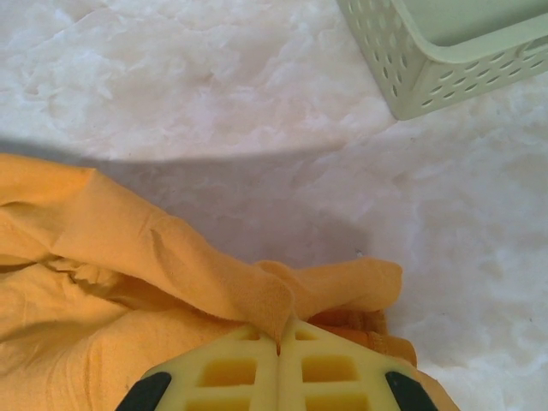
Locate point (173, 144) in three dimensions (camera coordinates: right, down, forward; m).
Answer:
(-0.077, -0.050, 0.257)

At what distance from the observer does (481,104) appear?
23.4cm

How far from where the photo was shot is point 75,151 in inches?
10.46

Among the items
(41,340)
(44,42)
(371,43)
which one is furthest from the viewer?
(44,42)

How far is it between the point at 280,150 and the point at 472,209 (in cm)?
13.5

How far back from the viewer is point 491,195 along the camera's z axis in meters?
0.219

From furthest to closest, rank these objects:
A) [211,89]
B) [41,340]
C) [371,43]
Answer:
[211,89] > [371,43] > [41,340]

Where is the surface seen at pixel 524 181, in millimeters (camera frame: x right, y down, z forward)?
(164, -18, 219)

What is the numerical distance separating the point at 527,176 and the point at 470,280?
0.080m

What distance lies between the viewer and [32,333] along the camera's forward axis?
0.678 ft

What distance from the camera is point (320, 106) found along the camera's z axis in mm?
249

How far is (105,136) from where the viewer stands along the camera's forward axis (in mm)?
266

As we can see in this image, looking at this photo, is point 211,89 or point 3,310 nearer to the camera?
point 3,310

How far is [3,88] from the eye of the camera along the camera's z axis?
0.290 m

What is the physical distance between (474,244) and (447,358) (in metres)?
0.072

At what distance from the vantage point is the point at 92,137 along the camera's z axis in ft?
0.876

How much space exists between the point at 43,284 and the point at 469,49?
0.275m

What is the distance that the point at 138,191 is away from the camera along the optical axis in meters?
0.251

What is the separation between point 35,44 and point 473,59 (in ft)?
1.131

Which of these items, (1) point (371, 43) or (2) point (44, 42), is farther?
(2) point (44, 42)

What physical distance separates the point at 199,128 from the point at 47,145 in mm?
128

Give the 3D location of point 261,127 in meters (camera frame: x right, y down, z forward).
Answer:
(-0.009, -0.061, 0.251)

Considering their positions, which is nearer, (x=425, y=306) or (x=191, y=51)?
(x=425, y=306)
